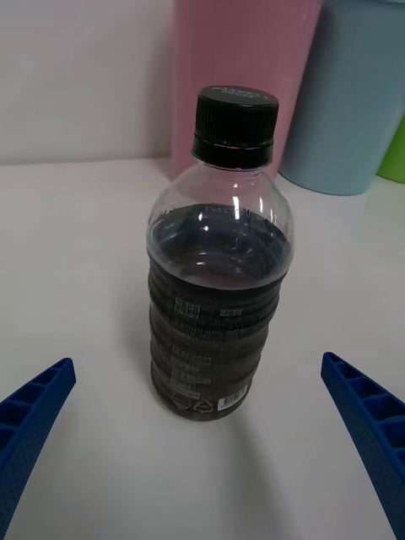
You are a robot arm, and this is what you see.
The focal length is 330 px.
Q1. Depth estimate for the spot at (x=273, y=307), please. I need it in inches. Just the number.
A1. 6.6

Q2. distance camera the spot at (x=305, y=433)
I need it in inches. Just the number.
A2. 8.0

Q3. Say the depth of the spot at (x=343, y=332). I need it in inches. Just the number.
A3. 10.6

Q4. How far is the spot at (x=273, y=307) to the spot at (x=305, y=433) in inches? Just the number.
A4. 3.7

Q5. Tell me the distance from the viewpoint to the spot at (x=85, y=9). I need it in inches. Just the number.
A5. 15.6

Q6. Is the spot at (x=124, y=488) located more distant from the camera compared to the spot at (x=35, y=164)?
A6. no

